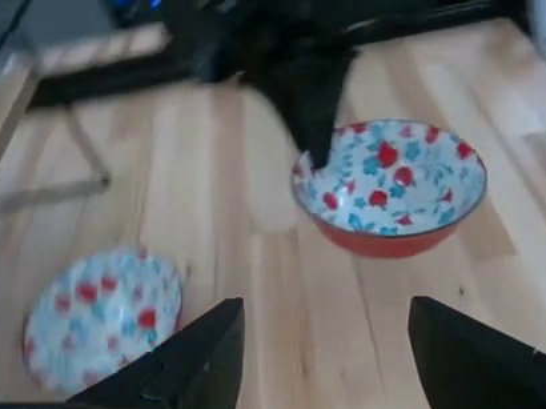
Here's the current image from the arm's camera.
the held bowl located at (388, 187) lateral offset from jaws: Right 5.9 cm
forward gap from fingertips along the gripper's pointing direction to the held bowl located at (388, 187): 21.3 cm
